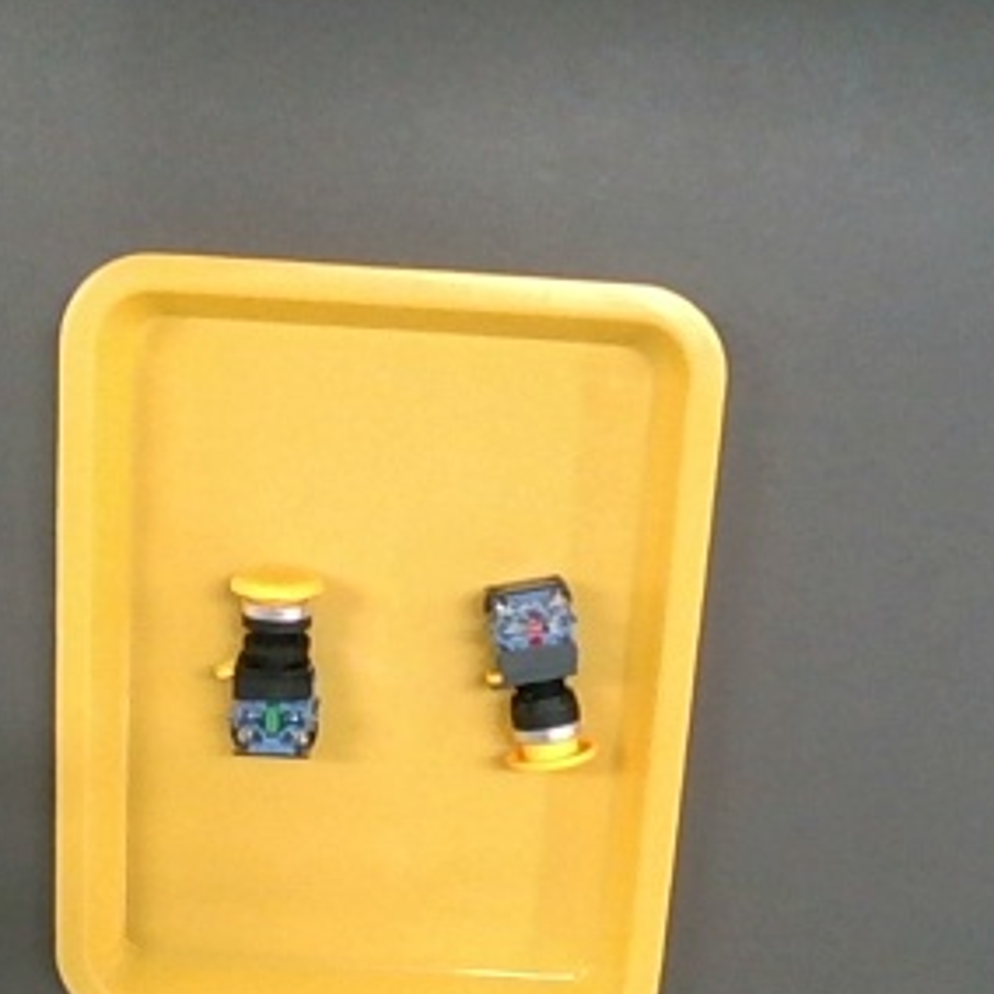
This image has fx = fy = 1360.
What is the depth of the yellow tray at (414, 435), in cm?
56.6
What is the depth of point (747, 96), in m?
0.541
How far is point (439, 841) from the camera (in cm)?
61.0
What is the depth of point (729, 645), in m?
0.590
